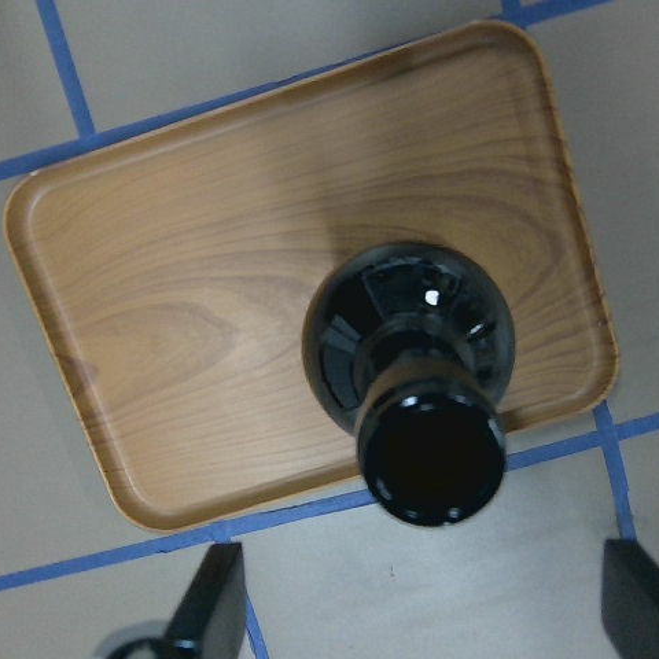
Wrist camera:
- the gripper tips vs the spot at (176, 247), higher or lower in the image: Lower
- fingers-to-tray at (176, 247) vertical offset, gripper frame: 8 cm up
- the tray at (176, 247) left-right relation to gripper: Left
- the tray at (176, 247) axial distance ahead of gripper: 21 cm
